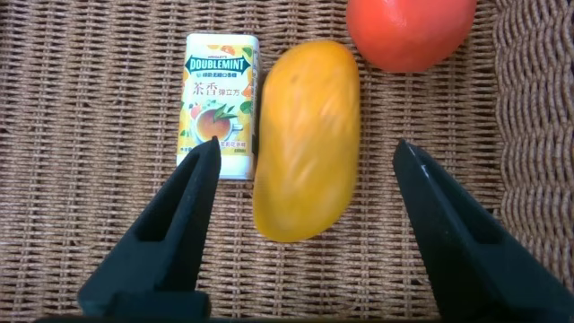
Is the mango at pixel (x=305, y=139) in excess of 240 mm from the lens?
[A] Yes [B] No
B
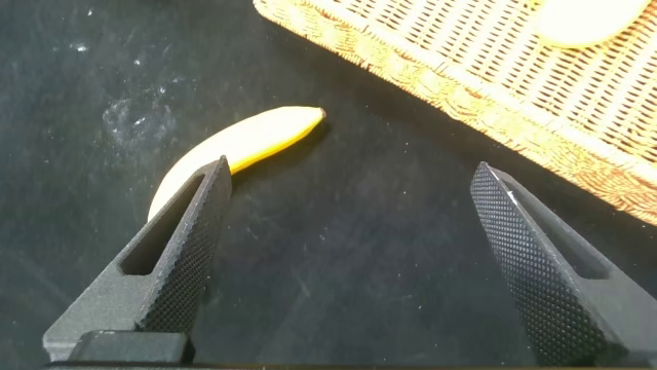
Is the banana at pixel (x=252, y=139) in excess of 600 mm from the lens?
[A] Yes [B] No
B
